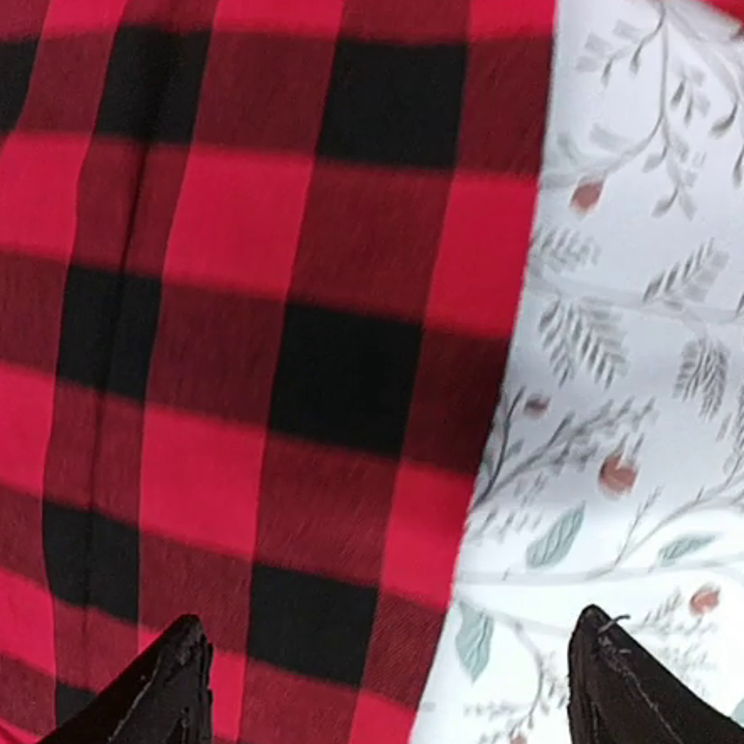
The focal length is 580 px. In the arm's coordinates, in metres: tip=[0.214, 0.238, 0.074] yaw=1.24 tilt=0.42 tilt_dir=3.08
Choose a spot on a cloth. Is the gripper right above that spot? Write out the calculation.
Cloth: pixel (186, 207)
Where the gripper would land: (414, 525)
Error right in the image ≈ -0.065 m
Error up in the image ≈ 0.093 m
Image right, in the arm's axes = (cos(yaw), sin(yaw)) = (cos(1.24), sin(1.24)) = (0.325, 0.946)
Image up, in the arm's axes = (-sin(yaw), cos(yaw)) = (-0.946, 0.325)
Move = error right × image right + error up × image up = -0.065 × (0.325, 0.946) + 0.093 × (-0.946, 0.325) = (-0.109, -0.031) m
Target = tip + move = (0.214, 0.238) + (-0.109, -0.031) = (0.105, 0.207) m
Length of the move = √((-0.109)² + (-0.031)²) = 0.113 m
Lined up (within 0.02 m)? 0.113 ≥ 0.02, so no
